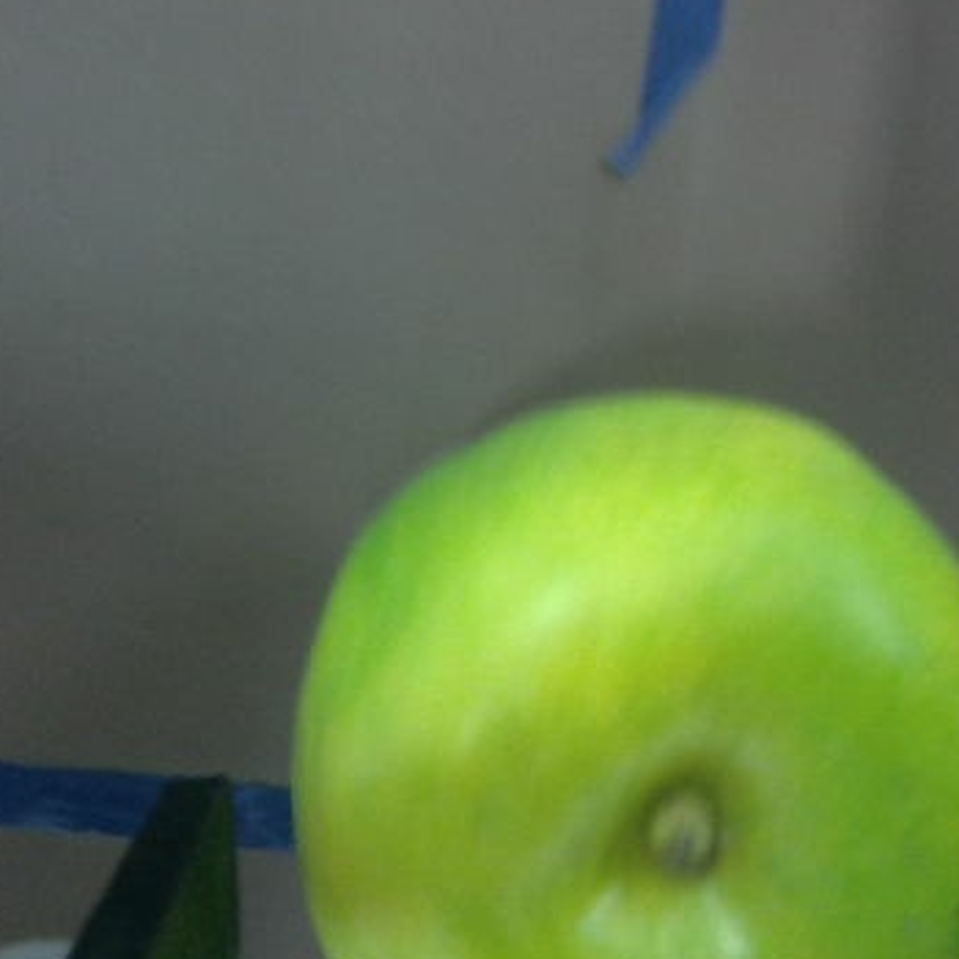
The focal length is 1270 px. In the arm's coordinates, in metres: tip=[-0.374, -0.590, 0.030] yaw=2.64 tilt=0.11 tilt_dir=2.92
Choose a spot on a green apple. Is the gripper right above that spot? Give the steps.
Green apple: pixel (658, 721)
Spot straight below the gripper: (614, 799)
Error right in the image ≈ 0.000 m
Error up in the image ≈ 0.021 m
Image right, in the arm's axes = (cos(yaw), sin(yaw)) = (cos(2.64), sin(2.64)) = (-0.877, 0.481)
Image up, in the arm's axes = (-sin(yaw), cos(yaw)) = (-0.481, -0.877)
Move = error right × image right + error up × image up = 0.000 × (-0.877, 0.481) + 0.021 × (-0.481, -0.877) = (-0.010, -0.018) m
Goal = tip + move = (-0.374, -0.590) + (-0.010, -0.018) = (-0.384, -0.608) m
Distance to move = √((-0.010)² + (-0.018)²) = 0.021 m
Lined up (within 0.02 m)? 0.021 ≥ 0.02, so no
